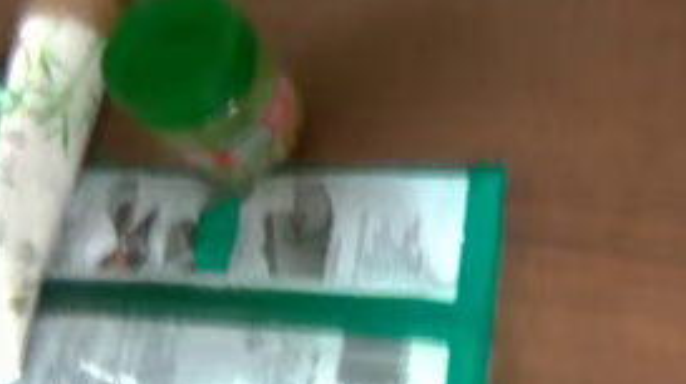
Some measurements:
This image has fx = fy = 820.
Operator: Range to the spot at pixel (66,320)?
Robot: 42.0 cm.
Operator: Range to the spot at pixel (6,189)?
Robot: 42.3 cm.
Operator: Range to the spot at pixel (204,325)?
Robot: 38.9 cm.
